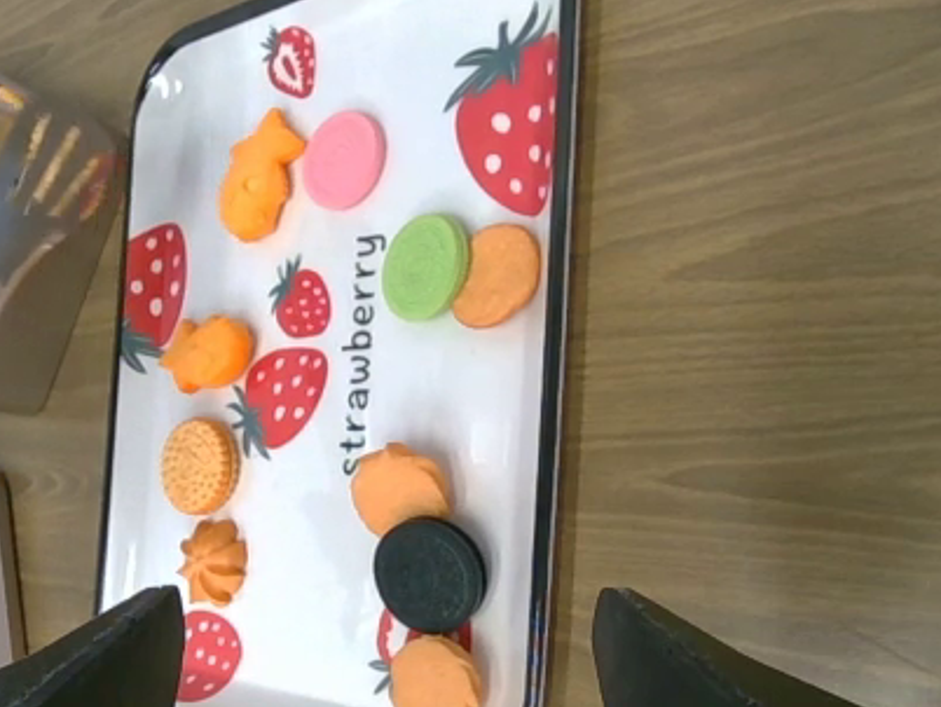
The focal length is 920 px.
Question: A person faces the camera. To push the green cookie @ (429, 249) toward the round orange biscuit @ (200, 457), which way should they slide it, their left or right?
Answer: Right

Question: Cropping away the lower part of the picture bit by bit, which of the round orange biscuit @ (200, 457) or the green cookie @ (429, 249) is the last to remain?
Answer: The green cookie

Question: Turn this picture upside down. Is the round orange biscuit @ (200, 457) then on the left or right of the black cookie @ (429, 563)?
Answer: Right

